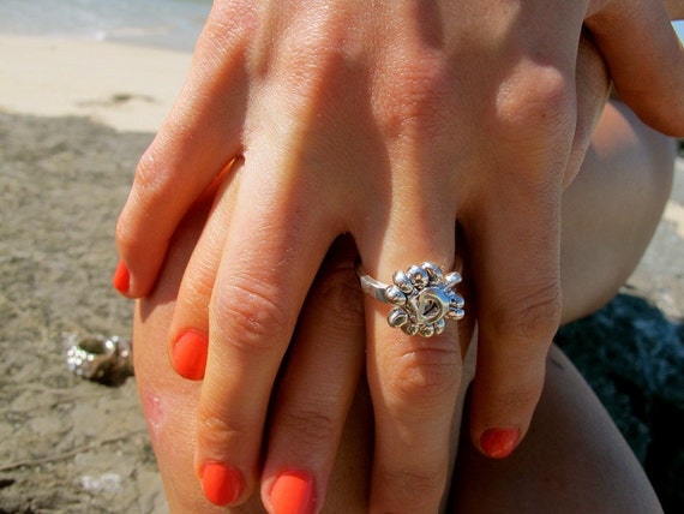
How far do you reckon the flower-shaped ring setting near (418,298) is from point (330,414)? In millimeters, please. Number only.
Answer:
32
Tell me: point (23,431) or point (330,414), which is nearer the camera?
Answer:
point (330,414)
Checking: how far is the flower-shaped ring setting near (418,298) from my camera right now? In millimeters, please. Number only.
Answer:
218
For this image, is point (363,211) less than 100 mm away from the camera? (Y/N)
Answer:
N.
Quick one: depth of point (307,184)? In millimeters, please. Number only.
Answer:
225
